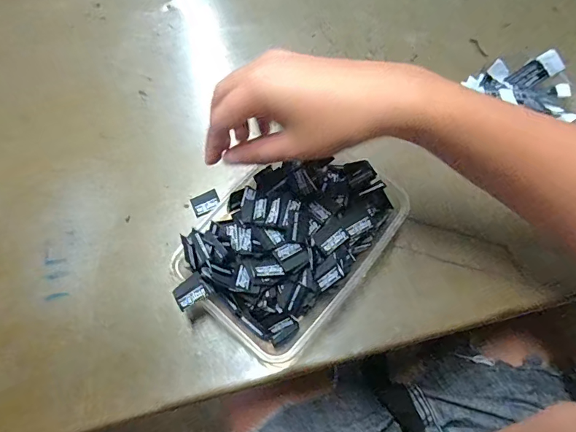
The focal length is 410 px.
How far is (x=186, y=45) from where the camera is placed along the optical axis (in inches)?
16.85

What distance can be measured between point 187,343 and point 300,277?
0.331ft

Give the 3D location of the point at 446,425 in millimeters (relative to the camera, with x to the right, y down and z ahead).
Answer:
(167, 221, 437)

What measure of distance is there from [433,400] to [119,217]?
0.383 meters

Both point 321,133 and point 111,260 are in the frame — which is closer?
point 321,133

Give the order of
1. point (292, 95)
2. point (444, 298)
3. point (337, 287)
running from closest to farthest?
1. point (292, 95)
2. point (337, 287)
3. point (444, 298)

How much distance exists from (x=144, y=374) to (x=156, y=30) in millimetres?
339

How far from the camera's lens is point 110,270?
1.125ft

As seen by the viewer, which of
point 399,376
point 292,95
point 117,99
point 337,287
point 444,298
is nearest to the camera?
point 292,95

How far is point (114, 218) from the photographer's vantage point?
0.364 meters

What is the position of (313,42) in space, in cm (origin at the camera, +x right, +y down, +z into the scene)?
(2.7, -18.2, 43.6)

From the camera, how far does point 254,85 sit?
9.34 inches

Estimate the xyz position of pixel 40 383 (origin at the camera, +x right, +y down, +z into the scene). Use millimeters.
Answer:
(-186, 125, 311)

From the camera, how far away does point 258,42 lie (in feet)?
1.418

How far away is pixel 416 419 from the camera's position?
0.442 meters

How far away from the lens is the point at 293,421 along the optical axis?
1.448 ft

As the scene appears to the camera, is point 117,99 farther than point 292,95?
Yes

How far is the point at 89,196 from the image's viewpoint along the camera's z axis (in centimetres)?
37.2

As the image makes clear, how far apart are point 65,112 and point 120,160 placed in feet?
0.270

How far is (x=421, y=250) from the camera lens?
1.169ft

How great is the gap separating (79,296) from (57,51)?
0.261m

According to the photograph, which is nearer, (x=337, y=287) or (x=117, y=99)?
(x=337, y=287)

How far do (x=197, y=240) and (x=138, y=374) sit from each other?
11.1cm
